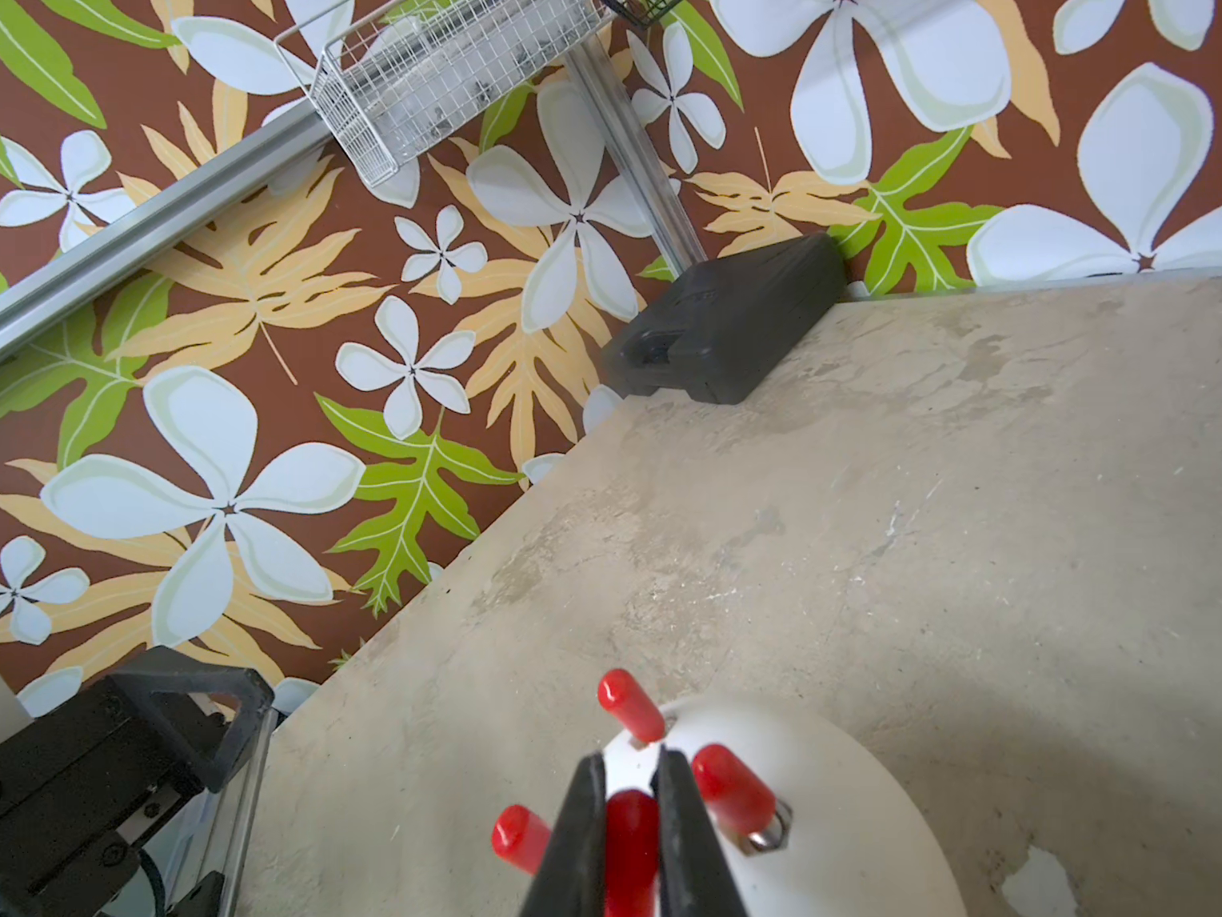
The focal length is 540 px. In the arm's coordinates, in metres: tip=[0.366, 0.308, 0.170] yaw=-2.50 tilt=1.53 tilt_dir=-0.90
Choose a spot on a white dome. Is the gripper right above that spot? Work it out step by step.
White dome: at (818, 830)
Going straight down, the gripper lands: below the image
Error right in the image ≈ 0.018 m
Error up in the image ≈ 0.013 m
Image right, in the arm's axes = (cos(yaw), sin(yaw)) = (cos(-2.50), sin(-2.50)) = (-0.801, -0.598)
Image up, in the arm's axes = (-sin(yaw), cos(yaw)) = (0.598, -0.801)
Move = error right * image right + error up * image up = 0.018 * (-0.801, -0.598) + 0.013 * (0.598, -0.801) = (-0.007, -0.021) m
Goal = tip + move = (0.366, 0.308) + (-0.007, -0.021) = (0.359, 0.287) m
Distance to move = sqrt((-0.007)^2 + (-0.021)^2) = 0.022 m
Lined up (within 0.02 m)? 0.022 >= 0.02, so no
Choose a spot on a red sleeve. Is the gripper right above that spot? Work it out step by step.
Red sleeve: at (630, 865)
Going straight down, the gripper lands: below the image
Error right in the image ≈ 0.003 m
Error up in the image ≈ -0.015 m (measured in the arm's xy plane; from this camera angle, the point appears above the landing spot)
Image right, in the arm's axes = (cos(yaw), sin(yaw)) = (cos(-2.50), sin(-2.50)) = (-0.801, -0.598)
Image up, in the arm's axes = (-sin(yaw), cos(yaw)) = (0.598, -0.801)
Move = error right * image right + error up * image up = 0.003 * (-0.801, -0.598) + (-0.015) * (0.598, -0.801) = (-0.011, 0.010) m
Goal = tip + move = (0.366, 0.308) + (-0.011, 0.010) = (0.355, 0.318) m
Distance to move = sqrt((-0.011)^2 + 0.010^2) = 0.015 m
Lined up (within 0.02 m)? 0.015 < 0.02, so yes
